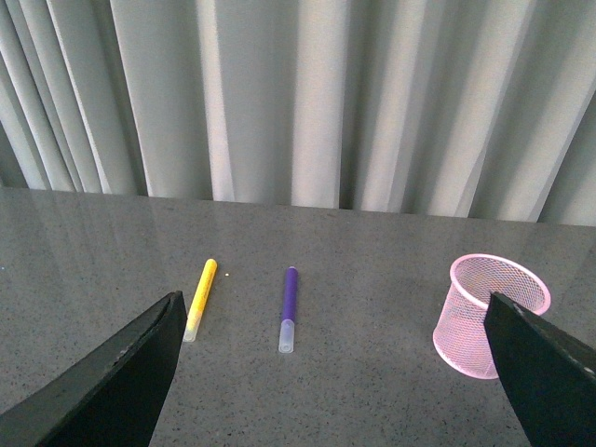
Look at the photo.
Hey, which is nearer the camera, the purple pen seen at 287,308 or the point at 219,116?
The purple pen seen at 287,308.
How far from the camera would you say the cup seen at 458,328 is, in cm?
36.7 cm.
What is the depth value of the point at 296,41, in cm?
54.5 cm.
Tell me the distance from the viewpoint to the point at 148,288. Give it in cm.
47.4 cm.
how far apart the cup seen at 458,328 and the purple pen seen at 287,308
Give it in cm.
18.8 cm.
